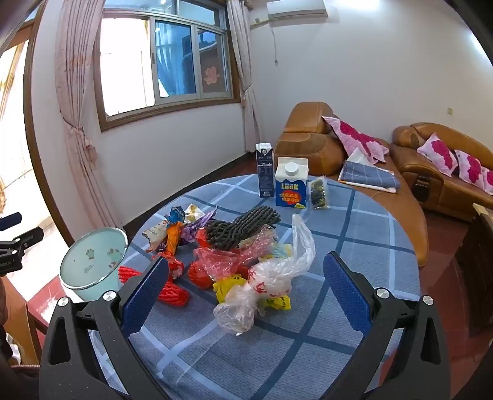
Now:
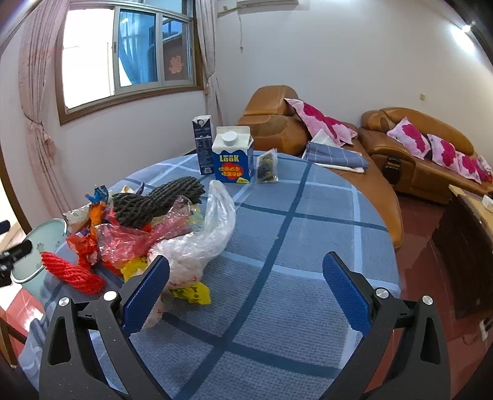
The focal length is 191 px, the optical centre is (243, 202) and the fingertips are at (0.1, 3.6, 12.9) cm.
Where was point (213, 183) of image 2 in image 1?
[295, 217]
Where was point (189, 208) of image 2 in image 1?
[272, 235]
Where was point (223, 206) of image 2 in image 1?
[304, 236]
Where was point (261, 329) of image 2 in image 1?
[327, 325]
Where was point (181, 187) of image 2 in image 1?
[262, 216]
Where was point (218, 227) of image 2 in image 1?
[305, 253]
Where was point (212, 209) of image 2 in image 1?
[296, 238]
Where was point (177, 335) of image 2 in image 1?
[264, 334]
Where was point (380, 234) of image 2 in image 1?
[409, 256]
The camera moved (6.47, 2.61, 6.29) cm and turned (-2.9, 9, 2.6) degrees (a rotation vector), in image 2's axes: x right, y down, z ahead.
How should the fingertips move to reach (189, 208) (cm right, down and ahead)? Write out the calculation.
Same point in image 1: (272, 235)
Lens distortion: small
Without the rotation = (272, 235) rotated by (2.9, -9, -2.6) degrees = (243, 224)
Disparity in x = 243 - 189 = 54 px
Pixels from centre = 243 - 243 = 0 px
Depth = (focal length * move right - pixels from centre * move ahead) / disparity = (191 * 6.47 - 0 * 6.29) / 54 = (1235.77 - 0) / 54 = 1235.77 / 54 = 22.9 cm
Right of the camera ~ -6.7 cm
Down from the camera ~ 0.8 cm
Offset = (right, down, depth) - fingertips = (-6.7, 0.8, 22.9) - (0.1, 3.6, 12.9) = (-6.8, -2.8, 10.0) cm
Is that point where the fingertips would close? no
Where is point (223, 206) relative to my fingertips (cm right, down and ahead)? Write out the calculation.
Same point in image 1: (304, 236)
Lens distortion: too large to triangulate
Depth ~ 18.8 cm
Right of the camera = (x - centre x) * depth / focal length = (223 - 243) * 18.8 / 191 = -2.0 cm
Down from the camera = (y - centre y) * depth / focal length = (206 - 202) * 18.8 / 191 = 0.4 cm
Offset = (right, down, depth) - fingertips = (-2.0, 0.4, 18.8) - (0.1, 3.6, 12.9) = (-2.1, -3.2, 5.9) cm
Is that point where the fingertips would close? no
